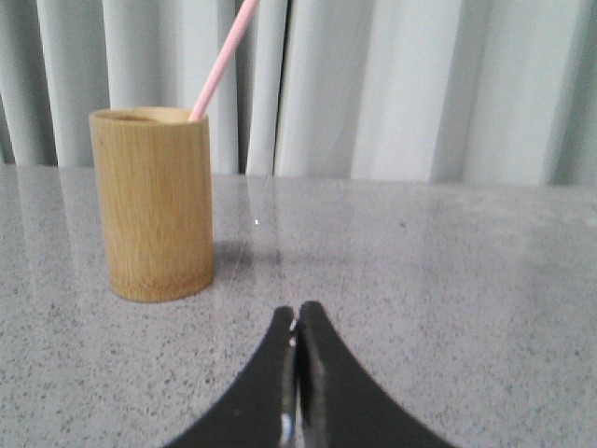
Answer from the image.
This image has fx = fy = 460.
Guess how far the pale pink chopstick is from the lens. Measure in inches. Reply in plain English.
The depth is 12.1 in.
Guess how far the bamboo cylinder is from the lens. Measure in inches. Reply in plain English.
The depth is 12.2 in.
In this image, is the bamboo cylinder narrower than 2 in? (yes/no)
no
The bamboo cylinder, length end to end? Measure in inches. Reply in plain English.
Roughly 5.9 in at its longest.
